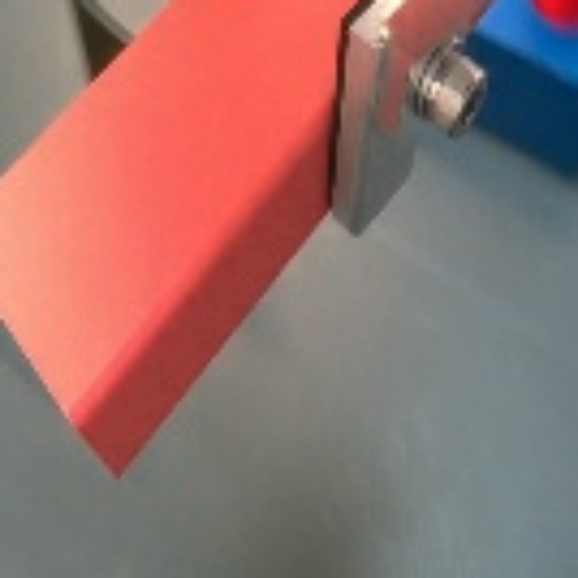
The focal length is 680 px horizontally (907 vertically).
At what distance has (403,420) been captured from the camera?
1.050 feet

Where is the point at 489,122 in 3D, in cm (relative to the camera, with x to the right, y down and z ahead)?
(11.7, -7.3, 39.4)

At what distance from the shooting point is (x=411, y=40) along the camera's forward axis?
4.40 inches

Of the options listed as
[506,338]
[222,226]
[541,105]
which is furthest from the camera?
[541,105]

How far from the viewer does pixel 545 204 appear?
37.4cm

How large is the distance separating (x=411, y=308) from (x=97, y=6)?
208mm

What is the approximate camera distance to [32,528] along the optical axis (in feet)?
0.983

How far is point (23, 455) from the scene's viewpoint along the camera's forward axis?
314mm

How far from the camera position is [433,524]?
0.981ft

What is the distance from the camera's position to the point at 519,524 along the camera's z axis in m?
0.299

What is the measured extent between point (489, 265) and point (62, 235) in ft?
0.931

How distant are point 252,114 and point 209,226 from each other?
19 millimetres

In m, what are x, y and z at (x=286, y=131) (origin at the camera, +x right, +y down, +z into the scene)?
(0.000, -0.021, 0.121)

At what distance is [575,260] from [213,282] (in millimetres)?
292

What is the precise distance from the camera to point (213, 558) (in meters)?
0.293

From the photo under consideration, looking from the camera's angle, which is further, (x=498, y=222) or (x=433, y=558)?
(x=498, y=222)

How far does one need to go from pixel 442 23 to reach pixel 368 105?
1.7 centimetres

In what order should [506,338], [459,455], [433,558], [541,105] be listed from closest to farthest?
[433,558], [459,455], [506,338], [541,105]

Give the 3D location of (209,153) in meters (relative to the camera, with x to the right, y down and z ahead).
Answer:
(-0.014, -0.018, 0.119)

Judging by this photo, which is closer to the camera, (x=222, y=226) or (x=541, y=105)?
(x=222, y=226)

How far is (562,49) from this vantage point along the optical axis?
14.03 inches

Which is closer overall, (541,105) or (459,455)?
(459,455)
